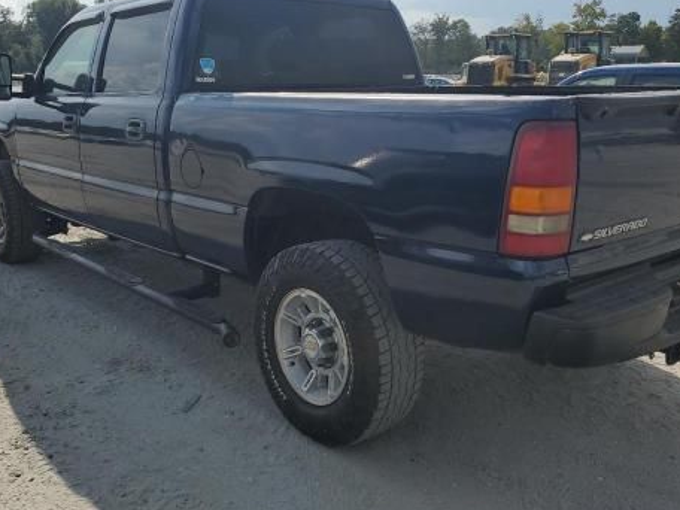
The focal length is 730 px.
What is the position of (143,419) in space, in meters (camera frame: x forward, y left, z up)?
(3.44, 0.91, -0.76)

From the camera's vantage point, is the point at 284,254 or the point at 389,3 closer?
the point at 284,254

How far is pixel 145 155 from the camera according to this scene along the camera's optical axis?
3887 mm

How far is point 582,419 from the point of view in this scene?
343cm

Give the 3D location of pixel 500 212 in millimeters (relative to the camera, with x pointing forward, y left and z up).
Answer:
(2357, -520, 139)

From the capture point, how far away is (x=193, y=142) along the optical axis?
3548 mm

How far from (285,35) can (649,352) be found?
2.60 meters

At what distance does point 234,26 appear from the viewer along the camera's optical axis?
154 inches

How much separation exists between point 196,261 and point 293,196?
0.93m

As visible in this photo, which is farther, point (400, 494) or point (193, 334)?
point (193, 334)

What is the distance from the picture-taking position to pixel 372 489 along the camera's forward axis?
2.89 meters

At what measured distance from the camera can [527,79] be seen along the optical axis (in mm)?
21562

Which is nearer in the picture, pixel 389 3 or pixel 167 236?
pixel 167 236

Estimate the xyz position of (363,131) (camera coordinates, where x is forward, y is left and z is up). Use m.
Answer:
(2.72, -0.09, 0.46)

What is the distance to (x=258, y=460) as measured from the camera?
3.10 metres

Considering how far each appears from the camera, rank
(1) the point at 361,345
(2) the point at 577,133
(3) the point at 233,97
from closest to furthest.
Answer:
(2) the point at 577,133
(1) the point at 361,345
(3) the point at 233,97

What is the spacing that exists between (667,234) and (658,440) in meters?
1.00

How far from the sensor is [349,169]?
2.79 m

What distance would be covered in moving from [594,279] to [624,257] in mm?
149

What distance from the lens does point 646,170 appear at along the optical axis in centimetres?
256

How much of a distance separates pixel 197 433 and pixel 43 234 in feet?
10.5

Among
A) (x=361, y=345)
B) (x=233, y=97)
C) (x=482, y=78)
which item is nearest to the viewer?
(x=361, y=345)

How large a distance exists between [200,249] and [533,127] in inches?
79.7
